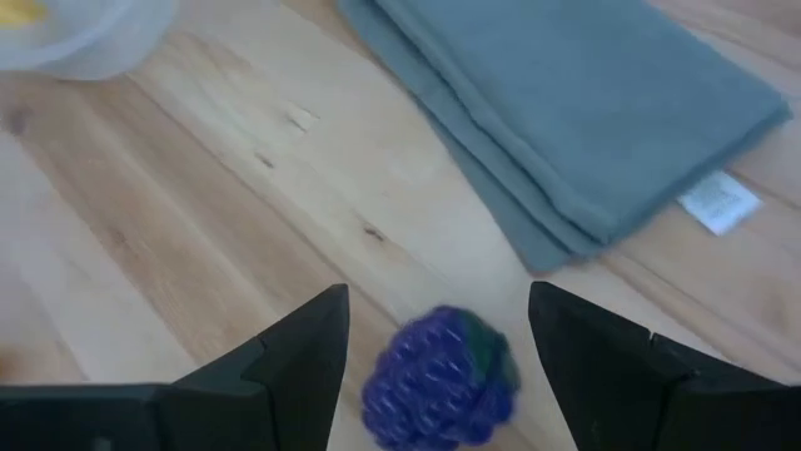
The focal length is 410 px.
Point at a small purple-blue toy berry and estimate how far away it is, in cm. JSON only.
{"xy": [441, 381], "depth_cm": 13.1}
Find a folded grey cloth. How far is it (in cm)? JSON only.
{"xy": [588, 114], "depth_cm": 18.2}
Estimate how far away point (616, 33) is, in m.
0.192
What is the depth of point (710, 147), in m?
0.167
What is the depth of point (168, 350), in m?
0.196
